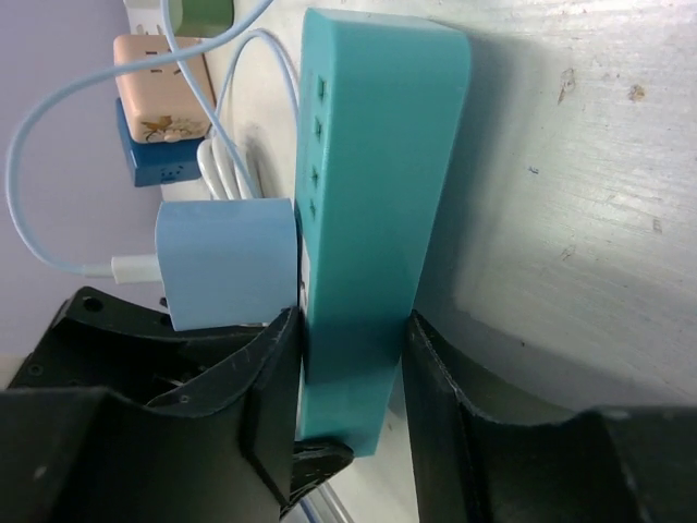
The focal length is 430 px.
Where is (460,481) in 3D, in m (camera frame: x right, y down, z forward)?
(0.015, 0.031, 0.062)

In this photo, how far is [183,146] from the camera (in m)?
0.350

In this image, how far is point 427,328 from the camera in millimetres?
122

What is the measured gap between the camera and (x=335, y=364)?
5.27 inches

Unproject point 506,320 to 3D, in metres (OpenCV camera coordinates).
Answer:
(0.043, 0.015, 0.123)

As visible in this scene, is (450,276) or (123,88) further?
(123,88)

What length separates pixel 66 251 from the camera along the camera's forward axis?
65.4 cm

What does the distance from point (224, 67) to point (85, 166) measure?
1.527ft

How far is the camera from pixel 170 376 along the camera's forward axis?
0.206 metres

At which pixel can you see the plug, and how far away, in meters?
(227,262), 0.128 meters

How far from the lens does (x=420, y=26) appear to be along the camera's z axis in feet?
0.312

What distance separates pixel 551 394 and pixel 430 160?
71 millimetres

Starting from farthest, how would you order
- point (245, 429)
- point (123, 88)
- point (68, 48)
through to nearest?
point (68, 48) > point (123, 88) > point (245, 429)

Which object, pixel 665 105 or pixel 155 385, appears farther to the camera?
pixel 155 385

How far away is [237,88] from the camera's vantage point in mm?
269

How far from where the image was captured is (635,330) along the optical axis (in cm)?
9.2

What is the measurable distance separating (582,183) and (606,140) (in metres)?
0.010

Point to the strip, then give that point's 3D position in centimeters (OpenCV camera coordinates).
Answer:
[370, 185], at (0.3, -2.0, 10.2)

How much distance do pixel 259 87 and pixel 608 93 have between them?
196mm
